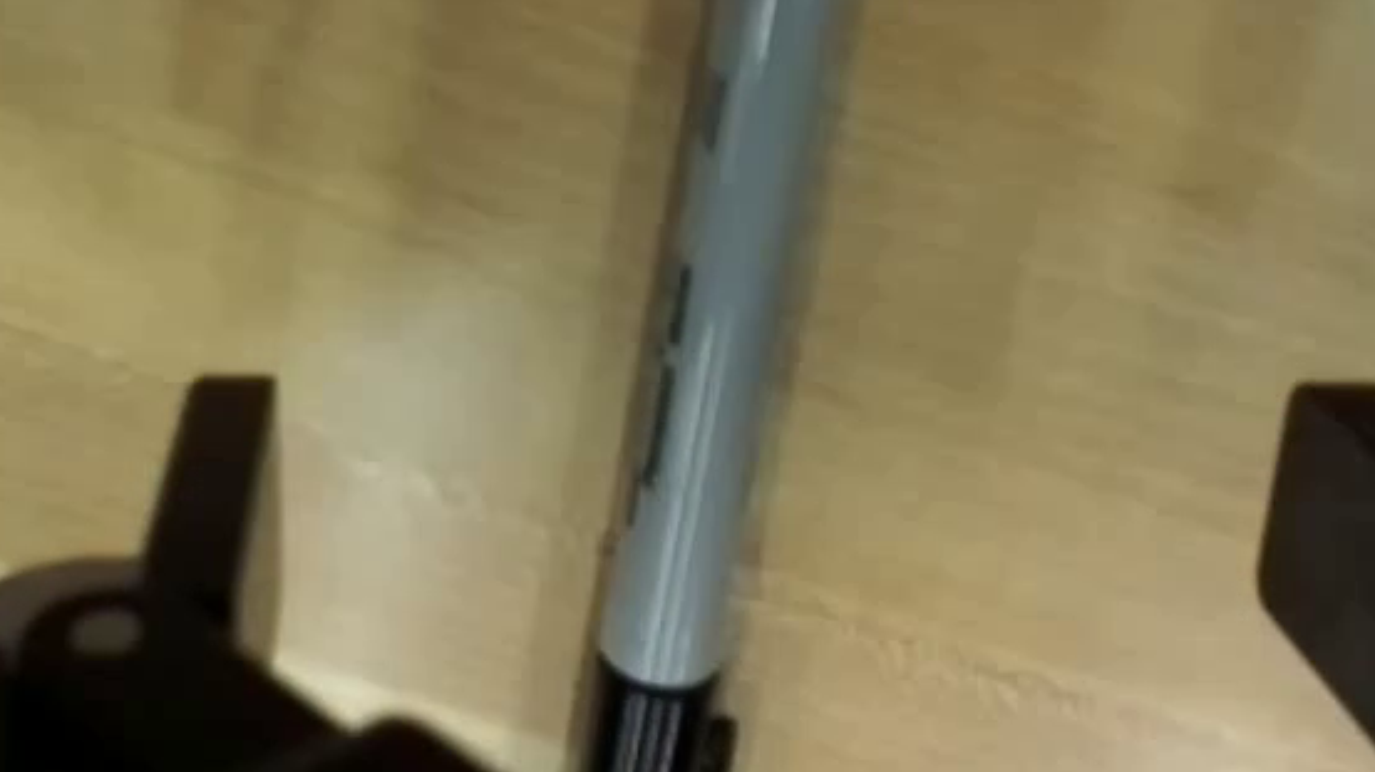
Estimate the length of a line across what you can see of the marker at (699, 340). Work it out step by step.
True span ≈ 1.2 cm
Opposite edges: (654, 333), (777, 353)
Apparent span = √((777 - 654)² + (353 - 333)²) = 125 px
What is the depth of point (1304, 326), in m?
0.183
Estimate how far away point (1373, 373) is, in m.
0.184
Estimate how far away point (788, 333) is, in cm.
18.2
